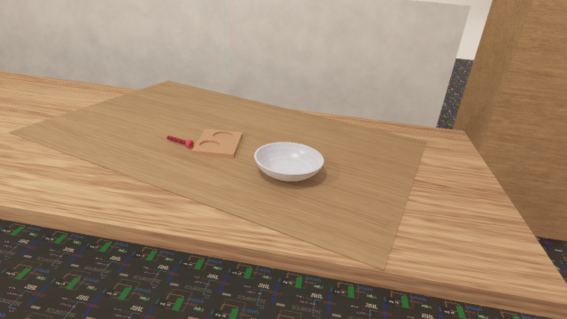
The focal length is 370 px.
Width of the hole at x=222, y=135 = 0.037 m
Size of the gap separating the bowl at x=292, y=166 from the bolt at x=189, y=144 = 0.129 m
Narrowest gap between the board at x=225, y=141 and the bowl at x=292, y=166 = 0.048 m
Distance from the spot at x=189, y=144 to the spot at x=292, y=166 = 0.190 m
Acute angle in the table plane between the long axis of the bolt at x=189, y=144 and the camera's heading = 67°
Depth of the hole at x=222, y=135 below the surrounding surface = 0.004 m
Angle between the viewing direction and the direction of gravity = 62°
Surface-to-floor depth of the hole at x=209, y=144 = 0.004 m
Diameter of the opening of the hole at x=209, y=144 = 0.037 m
